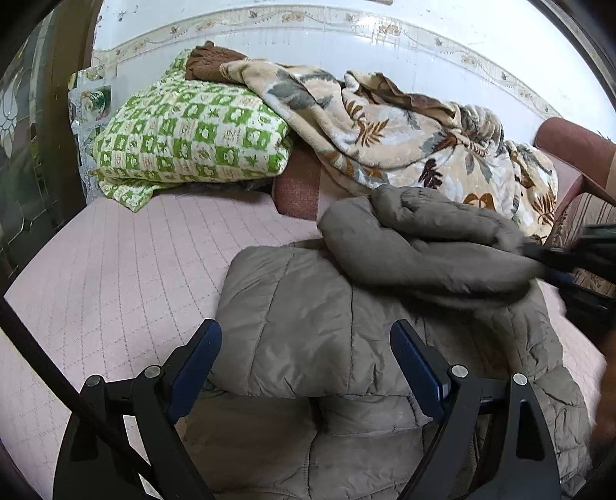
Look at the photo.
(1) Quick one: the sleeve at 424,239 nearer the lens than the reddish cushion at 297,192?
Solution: Yep.
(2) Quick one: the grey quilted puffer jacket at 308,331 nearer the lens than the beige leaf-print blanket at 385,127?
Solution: Yep.
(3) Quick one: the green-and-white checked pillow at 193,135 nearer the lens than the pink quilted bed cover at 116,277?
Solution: Nope.
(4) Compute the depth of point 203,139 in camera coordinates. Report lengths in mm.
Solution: 351 millimetres.
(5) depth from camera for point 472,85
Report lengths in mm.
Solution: 501 millimetres.
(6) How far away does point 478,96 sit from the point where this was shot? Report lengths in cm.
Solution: 51.8 centimetres.
